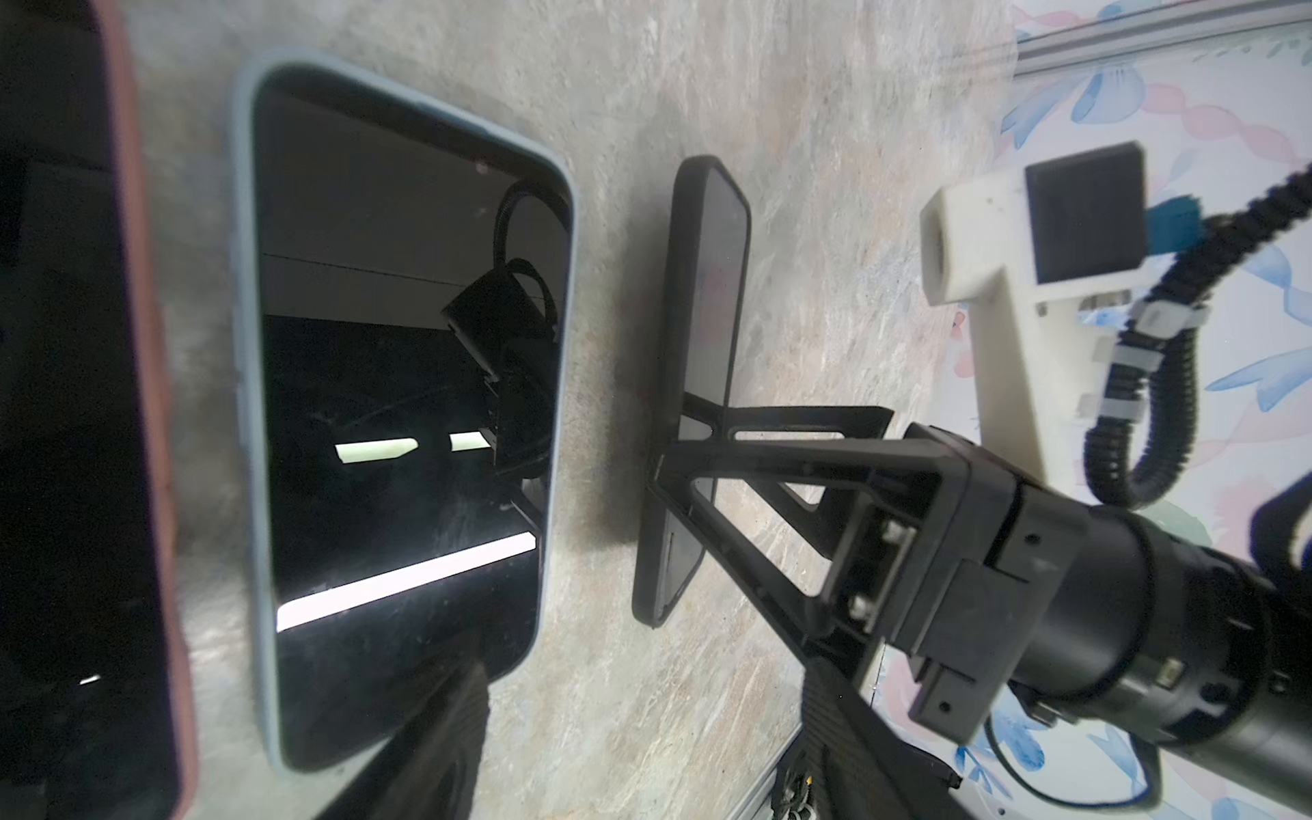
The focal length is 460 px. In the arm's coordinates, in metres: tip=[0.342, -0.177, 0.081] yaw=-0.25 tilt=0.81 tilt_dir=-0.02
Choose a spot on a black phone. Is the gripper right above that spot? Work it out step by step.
Black phone: pixel (407, 226)
Going straight down, the gripper lands at: (488, 561)
Error right in the image: about -0.011 m
Error up in the image: about 0.085 m
Image right, in the arm's axes = (cos(yaw), sin(yaw)) = (cos(-0.25), sin(-0.25)) = (0.969, -0.247)
Image up, in the arm's axes = (-sin(yaw), cos(yaw)) = (0.247, 0.969)
Move = error right * image right + error up * image up = -0.011 * (0.969, -0.247) + 0.085 * (0.247, 0.969) = (0.010, 0.085) m
Goal = tip + move = (0.342, -0.177) + (0.010, 0.085) = (0.352, -0.092) m
Length of the move = sqrt(0.010^2 + 0.085^2) = 0.086 m
Lined up (within 0.02 m)? 0.086 >= 0.02, so no
